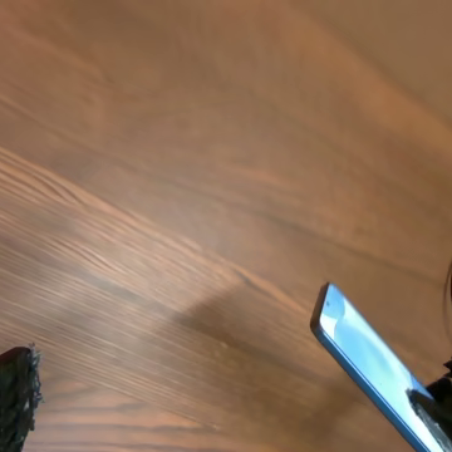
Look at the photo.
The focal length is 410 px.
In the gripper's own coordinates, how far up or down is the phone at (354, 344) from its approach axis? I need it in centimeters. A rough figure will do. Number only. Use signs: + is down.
13
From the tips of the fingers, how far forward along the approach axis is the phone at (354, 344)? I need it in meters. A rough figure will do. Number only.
0.15
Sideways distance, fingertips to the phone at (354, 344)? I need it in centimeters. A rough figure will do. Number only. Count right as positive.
8
